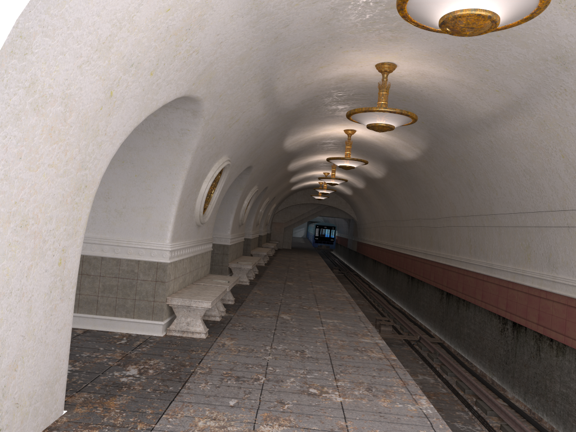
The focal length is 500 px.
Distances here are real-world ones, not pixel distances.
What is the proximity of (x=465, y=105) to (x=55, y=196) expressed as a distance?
6.30 m

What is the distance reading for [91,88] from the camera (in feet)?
10.6

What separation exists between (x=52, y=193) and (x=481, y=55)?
508cm

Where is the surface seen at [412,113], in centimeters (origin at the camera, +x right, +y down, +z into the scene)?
(169, -138, 675)

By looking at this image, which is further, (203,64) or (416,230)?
(416,230)

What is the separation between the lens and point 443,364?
1052 cm

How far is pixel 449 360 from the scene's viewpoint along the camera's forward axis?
395 inches

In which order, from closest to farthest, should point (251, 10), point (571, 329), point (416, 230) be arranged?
point (251, 10)
point (571, 329)
point (416, 230)

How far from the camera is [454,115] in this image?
327 inches

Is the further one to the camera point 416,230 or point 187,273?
point 416,230

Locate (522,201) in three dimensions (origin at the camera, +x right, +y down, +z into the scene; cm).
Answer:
(387, -25, 822)

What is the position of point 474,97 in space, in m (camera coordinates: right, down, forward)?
(2.71, -1.72, 7.24)

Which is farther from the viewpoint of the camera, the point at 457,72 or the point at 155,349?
the point at 457,72

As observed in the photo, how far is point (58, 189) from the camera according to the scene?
10.9 ft

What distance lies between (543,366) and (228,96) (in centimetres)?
631

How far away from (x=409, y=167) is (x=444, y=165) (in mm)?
2492

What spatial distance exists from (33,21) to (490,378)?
971cm

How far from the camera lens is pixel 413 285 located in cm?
1655

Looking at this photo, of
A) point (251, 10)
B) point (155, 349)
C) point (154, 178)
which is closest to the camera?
point (251, 10)

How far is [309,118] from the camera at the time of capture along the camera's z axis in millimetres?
10091

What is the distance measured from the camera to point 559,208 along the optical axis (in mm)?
7171

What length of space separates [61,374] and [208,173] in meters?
4.41

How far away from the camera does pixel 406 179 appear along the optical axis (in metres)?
14.5
